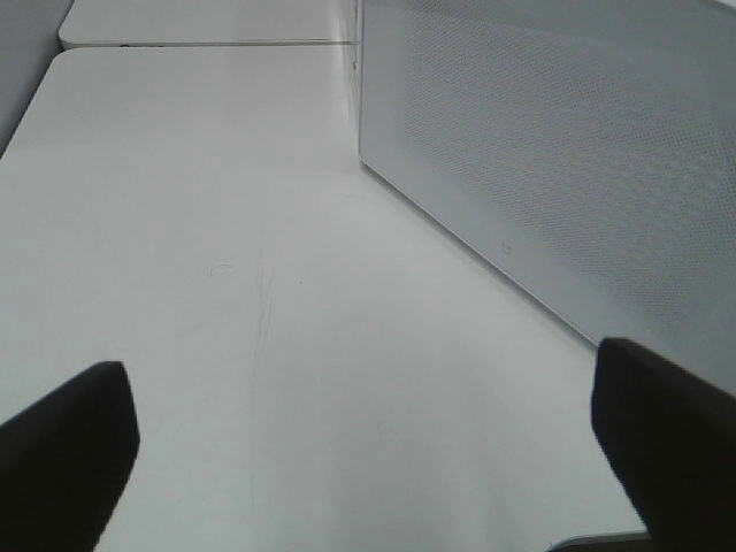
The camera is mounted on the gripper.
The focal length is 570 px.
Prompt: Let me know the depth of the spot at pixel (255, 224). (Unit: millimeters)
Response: Depth: 490 mm.

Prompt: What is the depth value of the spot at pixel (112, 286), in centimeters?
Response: It's about 44.4 cm away.

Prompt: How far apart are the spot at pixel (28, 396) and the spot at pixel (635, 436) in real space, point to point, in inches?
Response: I get 15.5 in.

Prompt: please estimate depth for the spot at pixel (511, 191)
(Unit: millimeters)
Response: Depth: 400 mm.

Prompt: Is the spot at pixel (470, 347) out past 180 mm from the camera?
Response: Yep

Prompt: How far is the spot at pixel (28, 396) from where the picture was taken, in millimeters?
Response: Roughly 382 mm.

